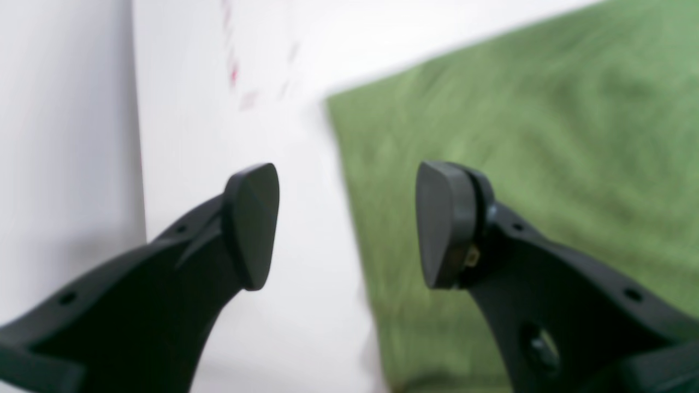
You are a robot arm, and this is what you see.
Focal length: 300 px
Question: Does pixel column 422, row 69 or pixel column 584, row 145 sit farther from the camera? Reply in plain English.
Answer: In terms of distance to the camera, between pixel column 422, row 69 and pixel column 584, row 145 the larger belongs to pixel column 422, row 69.

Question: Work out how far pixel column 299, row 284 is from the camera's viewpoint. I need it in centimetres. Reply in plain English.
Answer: The distance from the camera to pixel column 299, row 284 is 29.6 cm.

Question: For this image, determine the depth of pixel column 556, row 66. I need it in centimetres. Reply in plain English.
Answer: Relative to the camera, pixel column 556, row 66 sits at a depth of 23.1 cm.

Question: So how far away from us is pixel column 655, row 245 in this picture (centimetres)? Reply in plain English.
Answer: The distance from the camera to pixel column 655, row 245 is 20.1 cm.

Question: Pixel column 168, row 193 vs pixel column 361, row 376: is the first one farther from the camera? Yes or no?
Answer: yes

